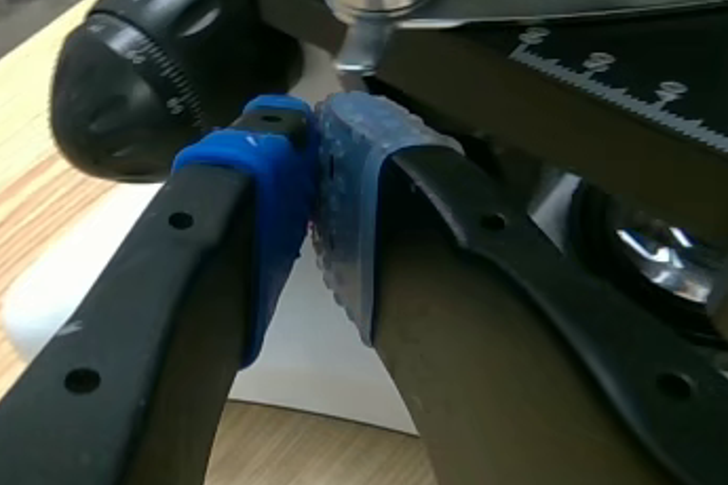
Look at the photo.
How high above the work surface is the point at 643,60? about 18 centimeters
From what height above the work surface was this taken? about 27 centimeters
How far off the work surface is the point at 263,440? about 0 centimeters
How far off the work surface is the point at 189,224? about 19 centimeters
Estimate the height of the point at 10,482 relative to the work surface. about 21 centimeters
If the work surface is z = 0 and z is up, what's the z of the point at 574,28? about 18 centimeters
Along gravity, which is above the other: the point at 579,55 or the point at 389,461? the point at 579,55
